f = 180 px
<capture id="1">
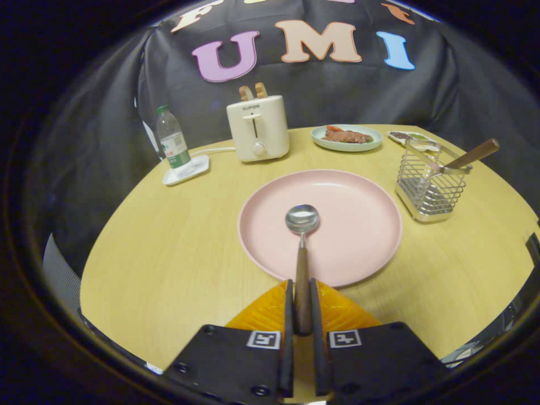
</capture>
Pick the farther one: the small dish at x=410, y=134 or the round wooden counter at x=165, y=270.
small dish

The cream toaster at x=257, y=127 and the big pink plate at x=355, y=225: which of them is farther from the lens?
cream toaster

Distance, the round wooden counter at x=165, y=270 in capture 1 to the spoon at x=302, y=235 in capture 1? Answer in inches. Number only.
8.5

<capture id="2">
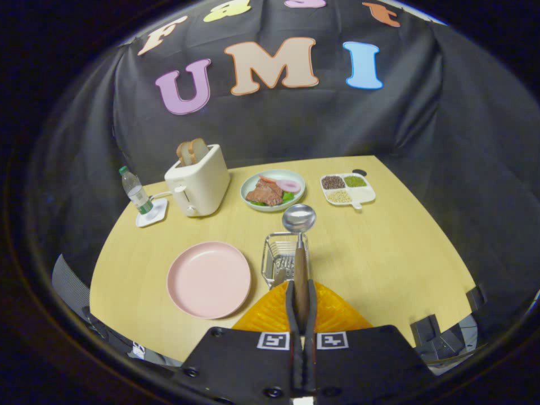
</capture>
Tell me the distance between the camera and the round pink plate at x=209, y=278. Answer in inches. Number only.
14.7

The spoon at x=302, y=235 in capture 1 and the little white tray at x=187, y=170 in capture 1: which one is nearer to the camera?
spoon

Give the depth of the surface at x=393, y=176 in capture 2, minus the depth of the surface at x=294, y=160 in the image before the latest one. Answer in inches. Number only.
6.0

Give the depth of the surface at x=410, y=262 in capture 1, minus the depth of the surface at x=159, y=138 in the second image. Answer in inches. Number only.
-24.3

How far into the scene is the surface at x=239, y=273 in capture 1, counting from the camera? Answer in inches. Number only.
8.2

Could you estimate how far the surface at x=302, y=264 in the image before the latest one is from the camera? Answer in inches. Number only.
6.4

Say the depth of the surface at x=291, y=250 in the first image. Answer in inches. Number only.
8.6

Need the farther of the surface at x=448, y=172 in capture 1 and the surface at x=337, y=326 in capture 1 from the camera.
surface at x=448, y=172 in capture 1

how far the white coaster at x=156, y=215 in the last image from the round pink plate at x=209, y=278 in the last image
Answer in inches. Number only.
15.5

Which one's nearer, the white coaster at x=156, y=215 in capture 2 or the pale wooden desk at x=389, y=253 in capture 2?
pale wooden desk

